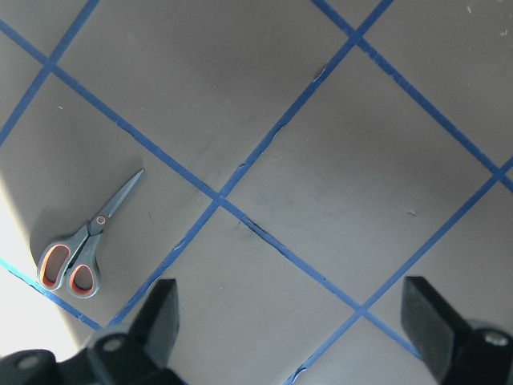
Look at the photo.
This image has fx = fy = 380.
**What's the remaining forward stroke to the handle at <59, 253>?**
roughly 28 centimeters

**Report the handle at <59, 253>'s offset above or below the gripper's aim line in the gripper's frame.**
down: 10 centimeters

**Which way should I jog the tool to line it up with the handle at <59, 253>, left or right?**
left

